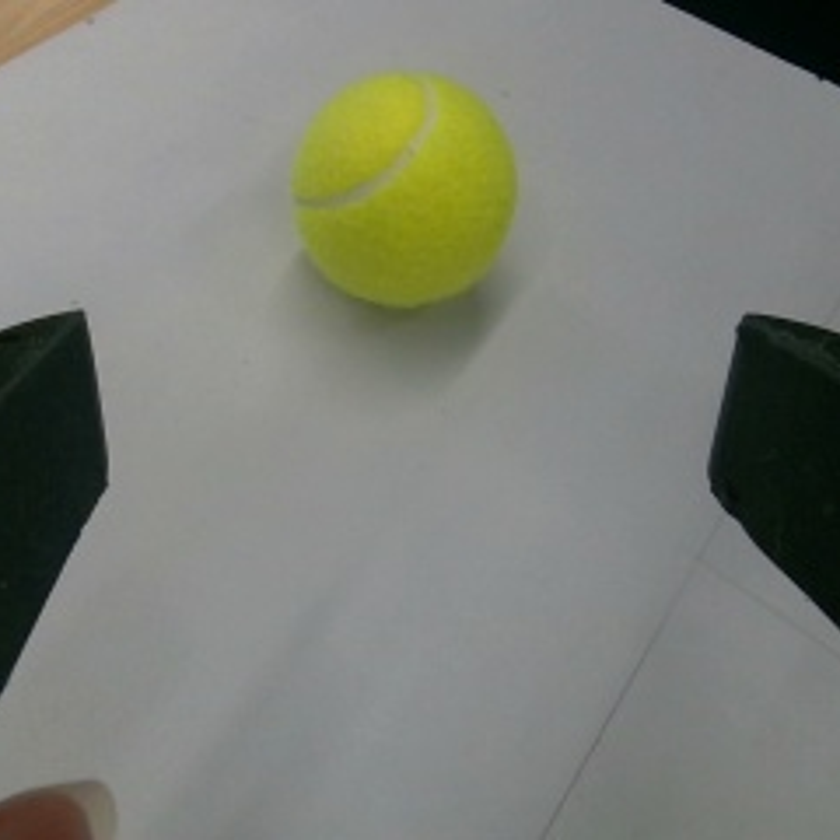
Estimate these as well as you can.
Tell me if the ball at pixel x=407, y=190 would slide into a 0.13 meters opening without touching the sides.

Yes

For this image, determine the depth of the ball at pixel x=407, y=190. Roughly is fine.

0.20 meters

